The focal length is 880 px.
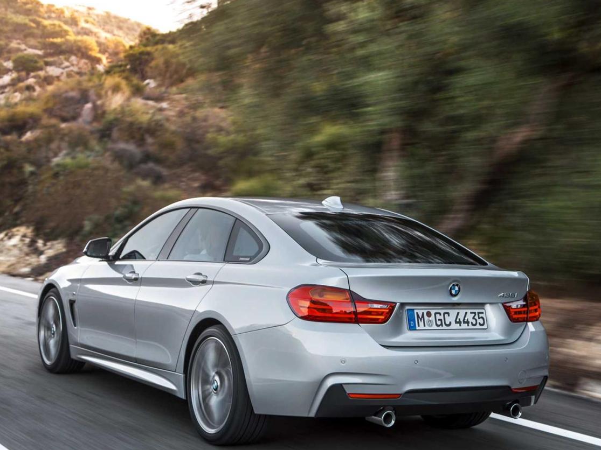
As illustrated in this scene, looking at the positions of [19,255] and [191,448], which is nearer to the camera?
[191,448]

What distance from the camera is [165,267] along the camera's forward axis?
5.66 meters

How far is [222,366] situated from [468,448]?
1.48 m

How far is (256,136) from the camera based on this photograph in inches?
468

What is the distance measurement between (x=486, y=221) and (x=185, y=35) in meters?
5.16

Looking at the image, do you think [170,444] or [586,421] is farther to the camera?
[586,421]

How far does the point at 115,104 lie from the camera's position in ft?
86.6

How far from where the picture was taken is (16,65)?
193 feet

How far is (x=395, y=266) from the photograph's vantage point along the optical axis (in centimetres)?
468

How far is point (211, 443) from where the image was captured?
16.1ft

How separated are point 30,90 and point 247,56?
136ft

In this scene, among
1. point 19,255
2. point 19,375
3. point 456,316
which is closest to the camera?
point 456,316

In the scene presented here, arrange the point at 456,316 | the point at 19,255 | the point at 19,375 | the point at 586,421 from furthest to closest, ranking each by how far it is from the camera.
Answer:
the point at 19,255
the point at 19,375
the point at 586,421
the point at 456,316

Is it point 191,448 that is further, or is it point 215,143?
point 215,143

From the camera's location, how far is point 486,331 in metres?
4.72

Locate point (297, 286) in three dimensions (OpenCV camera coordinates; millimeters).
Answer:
(-17, 317, 4527)

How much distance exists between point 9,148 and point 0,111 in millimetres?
3069

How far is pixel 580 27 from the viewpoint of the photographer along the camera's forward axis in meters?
8.19

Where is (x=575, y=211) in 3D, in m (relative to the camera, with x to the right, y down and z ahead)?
(2.53, -0.12, 8.11)

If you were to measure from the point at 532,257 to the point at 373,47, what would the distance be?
2880 millimetres

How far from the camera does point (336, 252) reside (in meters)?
4.82

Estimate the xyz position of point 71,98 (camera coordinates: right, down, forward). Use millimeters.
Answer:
(-7324, -4068, 28071)

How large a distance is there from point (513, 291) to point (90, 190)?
16482mm
